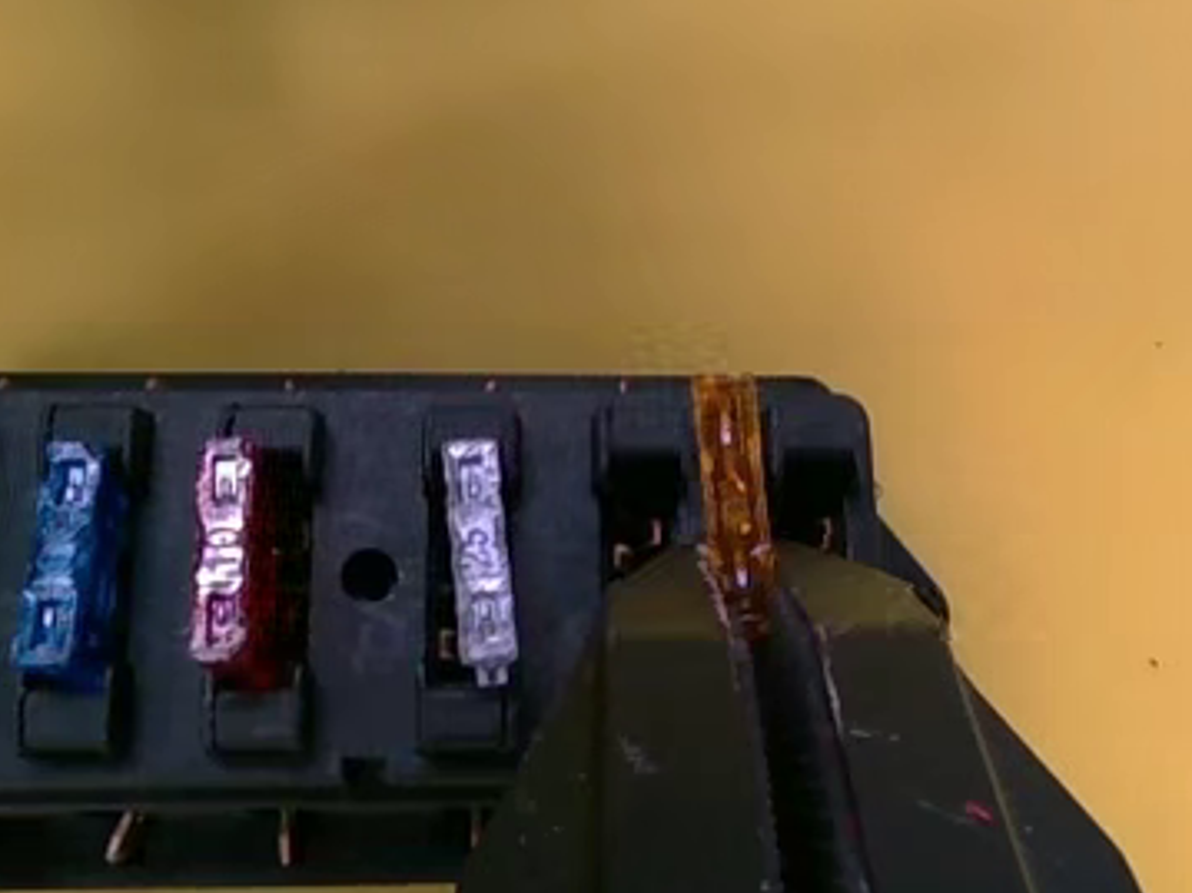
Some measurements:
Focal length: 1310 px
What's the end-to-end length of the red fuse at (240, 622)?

About 0.020 meters

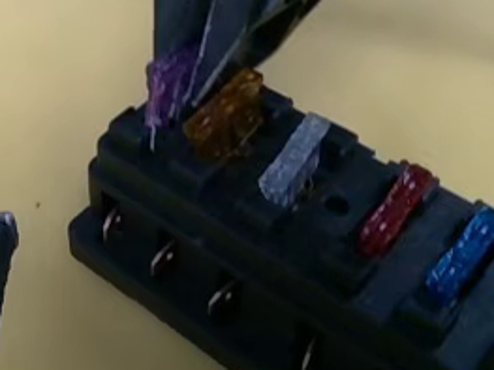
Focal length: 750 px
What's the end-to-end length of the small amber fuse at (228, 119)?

About 0.016 meters

